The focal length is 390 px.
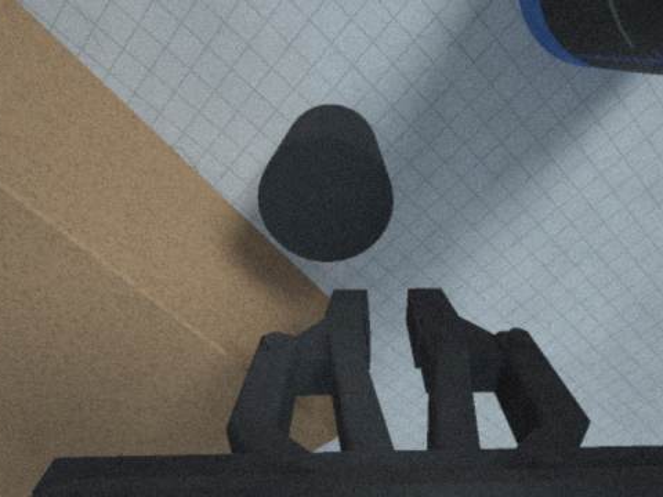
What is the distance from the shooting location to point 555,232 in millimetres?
167

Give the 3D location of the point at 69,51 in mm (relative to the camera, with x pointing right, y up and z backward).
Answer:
(-89, 67, -140)

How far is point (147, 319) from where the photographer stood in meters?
0.105

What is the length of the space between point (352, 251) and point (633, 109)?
12.5cm

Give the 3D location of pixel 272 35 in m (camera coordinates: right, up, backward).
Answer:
(-0.020, 0.073, -0.136)

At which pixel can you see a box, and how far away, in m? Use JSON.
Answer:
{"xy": [71, 269], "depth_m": 0.099}

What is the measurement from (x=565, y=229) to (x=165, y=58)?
172 millimetres

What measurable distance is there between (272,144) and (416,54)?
0.062 m

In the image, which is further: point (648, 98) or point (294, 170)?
point (648, 98)

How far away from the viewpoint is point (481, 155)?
0.501 feet

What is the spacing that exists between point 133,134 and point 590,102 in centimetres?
16.6

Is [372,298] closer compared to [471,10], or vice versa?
[471,10]

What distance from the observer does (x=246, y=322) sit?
125 millimetres

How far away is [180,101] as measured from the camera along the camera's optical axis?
0.148m

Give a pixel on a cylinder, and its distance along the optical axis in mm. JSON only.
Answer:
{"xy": [326, 187], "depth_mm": 103}

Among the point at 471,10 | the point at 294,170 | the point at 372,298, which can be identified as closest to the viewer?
the point at 294,170

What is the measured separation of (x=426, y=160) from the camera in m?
0.154

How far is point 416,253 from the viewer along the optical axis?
6.84 inches

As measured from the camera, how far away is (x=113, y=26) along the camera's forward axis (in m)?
0.137
